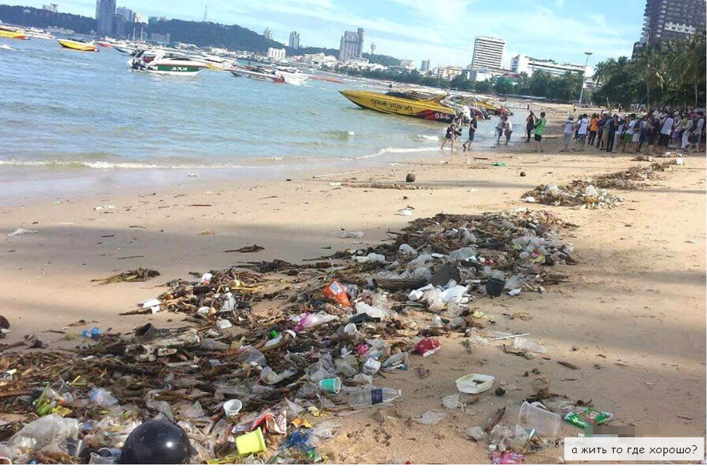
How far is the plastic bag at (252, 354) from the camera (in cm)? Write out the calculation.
Opposite edges: (240, 355), (264, 356)
Real size ≈ 16.9 cm
Size in pixels = sqrt((264 - 240)^2 + (356 - 355)^2) = 24 px
Focal length ≈ 610 px
Depth = focal length * real size / size in pixels = 610 * 16.9 / 24 = 429.5 cm
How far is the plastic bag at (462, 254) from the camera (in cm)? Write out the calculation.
Opposite edges: (448, 255), (476, 252)
Real size ≈ 30.1 cm
Size in pixels = sqrt((476 - 448)^2 + (255 - 252)^2) = 28 px
Depth = focal length * real size / size in pixels = 610 * 30.1 / 28 = 655.8 cm
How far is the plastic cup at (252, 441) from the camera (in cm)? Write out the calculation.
Opposite edges: (235, 446), (264, 438)
Real size ≈ 15.2 cm
Size in pixels = sqrt((264 - 235)^2 + (446 - 438)^2) = 30 px
Depth = focal length * real size / size in pixels = 610 * 15.2 / 30 = 309.1 cm
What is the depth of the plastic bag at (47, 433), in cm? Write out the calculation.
Opposite edges: (7, 443), (78, 422)
Real size ≈ 38.9 cm
Size in pixels = sqrt((78 - 7)^2 + (443 - 422)^2) = 74 px
Depth = focal length * real size / size in pixels = 610 * 38.9 / 74 = 320.7 cm
